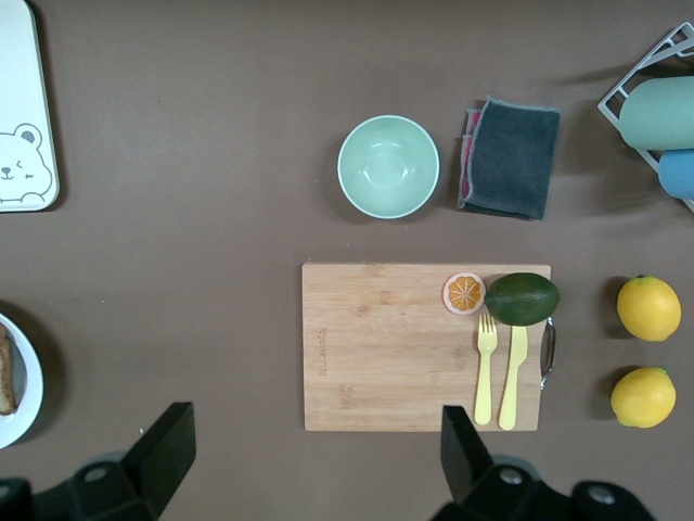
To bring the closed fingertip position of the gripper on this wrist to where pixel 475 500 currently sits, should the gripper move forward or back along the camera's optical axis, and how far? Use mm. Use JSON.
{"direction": "back", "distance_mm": 69}

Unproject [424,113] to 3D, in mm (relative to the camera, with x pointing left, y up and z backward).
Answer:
(-97, 192, -541)

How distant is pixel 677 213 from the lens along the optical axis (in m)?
0.556

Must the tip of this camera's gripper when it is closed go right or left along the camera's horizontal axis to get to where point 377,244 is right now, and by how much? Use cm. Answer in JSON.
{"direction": "right", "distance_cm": 4.9}

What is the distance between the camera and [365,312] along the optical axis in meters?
0.567

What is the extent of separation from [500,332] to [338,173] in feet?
0.994

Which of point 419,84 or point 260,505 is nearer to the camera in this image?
point 419,84

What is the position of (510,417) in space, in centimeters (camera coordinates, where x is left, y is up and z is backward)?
(-22.4, -21.7, -58.3)

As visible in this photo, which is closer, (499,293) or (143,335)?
(499,293)

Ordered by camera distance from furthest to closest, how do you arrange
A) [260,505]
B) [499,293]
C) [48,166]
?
[260,505]
[48,166]
[499,293]

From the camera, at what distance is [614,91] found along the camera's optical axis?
527mm

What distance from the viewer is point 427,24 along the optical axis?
1.725 ft

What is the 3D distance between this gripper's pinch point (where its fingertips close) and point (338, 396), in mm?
442

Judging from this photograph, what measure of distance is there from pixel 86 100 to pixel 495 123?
1.734 ft

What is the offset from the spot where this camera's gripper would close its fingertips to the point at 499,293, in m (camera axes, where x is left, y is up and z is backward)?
(-0.195, 0.021, -0.351)

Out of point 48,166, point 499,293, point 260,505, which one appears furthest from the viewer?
point 260,505

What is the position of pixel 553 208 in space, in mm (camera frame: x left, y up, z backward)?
(-272, 71, -557)

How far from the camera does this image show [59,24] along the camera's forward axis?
1.738ft

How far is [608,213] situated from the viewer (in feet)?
1.827

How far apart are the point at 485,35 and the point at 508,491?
564 millimetres

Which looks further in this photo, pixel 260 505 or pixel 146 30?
pixel 260 505

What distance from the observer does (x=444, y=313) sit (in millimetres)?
565

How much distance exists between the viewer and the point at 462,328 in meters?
0.568

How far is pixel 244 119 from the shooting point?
1.786 feet

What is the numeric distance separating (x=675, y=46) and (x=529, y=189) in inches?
8.57

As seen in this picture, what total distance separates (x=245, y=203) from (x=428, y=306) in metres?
0.281

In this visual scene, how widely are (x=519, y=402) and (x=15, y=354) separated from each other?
70.1cm
